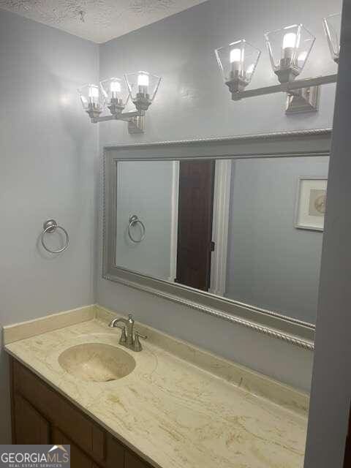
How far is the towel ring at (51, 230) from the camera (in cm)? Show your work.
Endpoints: (53, 219), (53, 254)
True size: about 18.3 cm
Size in pixels = 254 - 219 = 35 px
Focal length: about 350 px
Distance = focal length * true size / size in pixels = 350 * 18.3 / 35 = 183.0 cm
